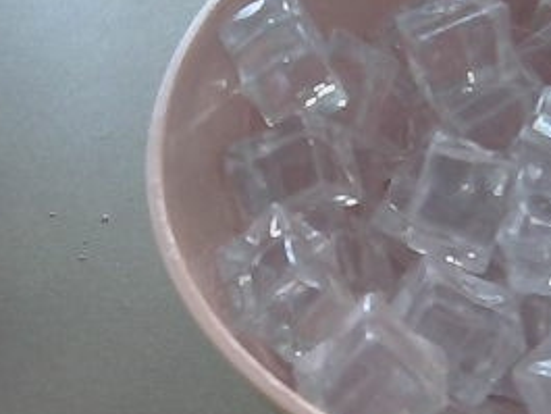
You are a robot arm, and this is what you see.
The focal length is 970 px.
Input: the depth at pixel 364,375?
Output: Approximately 18.2 cm
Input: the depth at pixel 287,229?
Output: Approximately 20.8 cm
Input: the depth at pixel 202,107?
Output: Approximately 22.4 cm
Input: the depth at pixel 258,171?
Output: Approximately 22.0 cm
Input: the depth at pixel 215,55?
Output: Approximately 23.0 cm
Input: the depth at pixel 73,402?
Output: Approximately 28.7 cm
